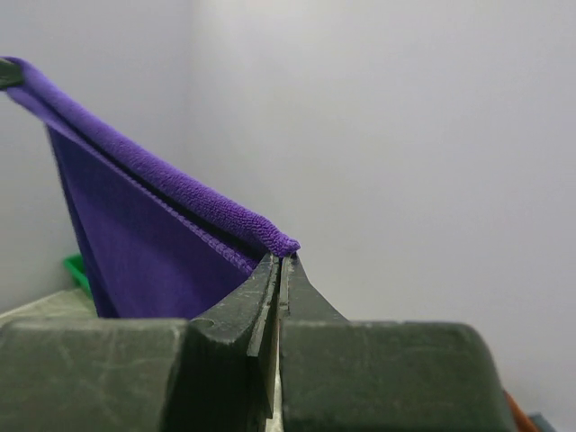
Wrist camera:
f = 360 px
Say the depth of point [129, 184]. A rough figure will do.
It's roughly 22 centimeters from the lens.

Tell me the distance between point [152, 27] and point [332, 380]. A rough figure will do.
approx 99 centimeters

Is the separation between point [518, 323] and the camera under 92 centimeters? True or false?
true

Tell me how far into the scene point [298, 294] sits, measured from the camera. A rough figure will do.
Its depth is about 9 centimeters.

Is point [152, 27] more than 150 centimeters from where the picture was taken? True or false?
false

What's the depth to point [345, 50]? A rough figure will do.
Estimated at 68 centimeters.

